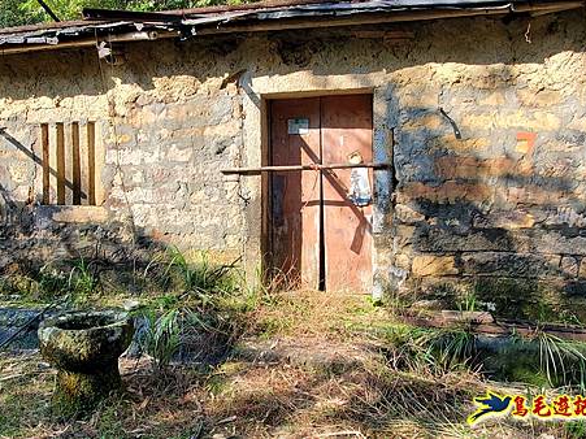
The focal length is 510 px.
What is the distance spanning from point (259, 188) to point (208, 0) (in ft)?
22.7

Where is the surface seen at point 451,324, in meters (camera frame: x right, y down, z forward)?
(1.17, 0.78, 3.85)

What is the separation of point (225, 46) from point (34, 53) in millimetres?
1948

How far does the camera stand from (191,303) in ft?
13.8

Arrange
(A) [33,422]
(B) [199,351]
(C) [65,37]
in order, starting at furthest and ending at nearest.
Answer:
1. (C) [65,37]
2. (B) [199,351]
3. (A) [33,422]

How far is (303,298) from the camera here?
4.44 m

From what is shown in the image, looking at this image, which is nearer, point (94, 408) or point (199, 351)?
point (94, 408)

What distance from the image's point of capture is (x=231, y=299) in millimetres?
4440

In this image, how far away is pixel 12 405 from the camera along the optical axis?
10.00ft

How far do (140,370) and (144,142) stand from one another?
88.1 inches

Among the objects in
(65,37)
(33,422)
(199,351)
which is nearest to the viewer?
(33,422)

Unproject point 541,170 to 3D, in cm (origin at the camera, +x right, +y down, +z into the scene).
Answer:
(196, -39, 416)

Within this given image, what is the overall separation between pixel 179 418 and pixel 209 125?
8.72 feet

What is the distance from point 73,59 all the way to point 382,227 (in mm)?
3359

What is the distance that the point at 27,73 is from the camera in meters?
4.93

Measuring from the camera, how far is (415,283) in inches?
174

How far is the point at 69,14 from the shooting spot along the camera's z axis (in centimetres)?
1105

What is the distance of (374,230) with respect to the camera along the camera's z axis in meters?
4.48

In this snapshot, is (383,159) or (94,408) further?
(383,159)

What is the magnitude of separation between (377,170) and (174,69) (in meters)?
2.08

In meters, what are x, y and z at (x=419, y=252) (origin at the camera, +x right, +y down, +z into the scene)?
(1.07, 0.28, 4.40)

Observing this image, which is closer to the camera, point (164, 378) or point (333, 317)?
point (164, 378)

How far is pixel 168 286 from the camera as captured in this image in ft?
15.8
